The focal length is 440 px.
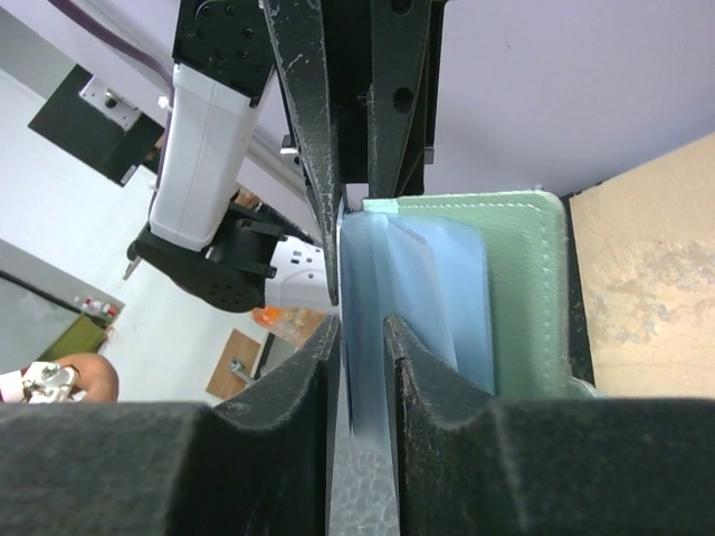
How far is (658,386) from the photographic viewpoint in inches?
16.40

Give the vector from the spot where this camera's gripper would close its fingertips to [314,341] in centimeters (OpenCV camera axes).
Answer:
(-1.2, 0.2, -3.5)

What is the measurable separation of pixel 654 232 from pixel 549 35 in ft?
0.862

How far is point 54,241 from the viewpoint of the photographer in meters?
2.334

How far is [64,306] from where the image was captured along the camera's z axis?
2343mm

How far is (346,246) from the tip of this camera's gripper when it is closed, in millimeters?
26

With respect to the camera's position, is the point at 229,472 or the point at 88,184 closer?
the point at 229,472

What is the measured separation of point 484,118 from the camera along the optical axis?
613 mm

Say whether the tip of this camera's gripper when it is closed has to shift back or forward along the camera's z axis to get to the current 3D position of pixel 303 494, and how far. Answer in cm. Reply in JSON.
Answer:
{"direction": "back", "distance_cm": 8.0}

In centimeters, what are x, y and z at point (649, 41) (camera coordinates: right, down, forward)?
(32.6, -26.6, 49.6)

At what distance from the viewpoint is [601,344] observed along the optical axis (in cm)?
48.2

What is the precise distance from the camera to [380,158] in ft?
0.569

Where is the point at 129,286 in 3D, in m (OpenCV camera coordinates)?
(-1.355, 0.072, 2.502)

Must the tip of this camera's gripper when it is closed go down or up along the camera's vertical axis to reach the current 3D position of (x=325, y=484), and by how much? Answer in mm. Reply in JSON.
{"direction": "down", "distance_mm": 34}

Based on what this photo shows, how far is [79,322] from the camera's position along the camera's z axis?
2.316 m

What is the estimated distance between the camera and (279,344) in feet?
9.473

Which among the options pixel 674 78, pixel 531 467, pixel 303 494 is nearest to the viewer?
pixel 531 467

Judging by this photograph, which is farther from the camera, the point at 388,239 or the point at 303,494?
the point at 388,239

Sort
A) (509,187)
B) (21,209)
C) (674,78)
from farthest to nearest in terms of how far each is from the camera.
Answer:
(21,209), (509,187), (674,78)

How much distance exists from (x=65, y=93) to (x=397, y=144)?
3.652 feet

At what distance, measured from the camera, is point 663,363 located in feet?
1.394

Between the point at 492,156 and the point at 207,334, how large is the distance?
95.18 inches

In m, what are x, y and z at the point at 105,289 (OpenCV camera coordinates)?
(-1.445, 0.089, 2.422)

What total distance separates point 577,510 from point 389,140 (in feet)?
0.522

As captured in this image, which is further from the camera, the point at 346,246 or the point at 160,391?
the point at 160,391

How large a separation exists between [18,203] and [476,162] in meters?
2.567

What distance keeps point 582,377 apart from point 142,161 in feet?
3.497
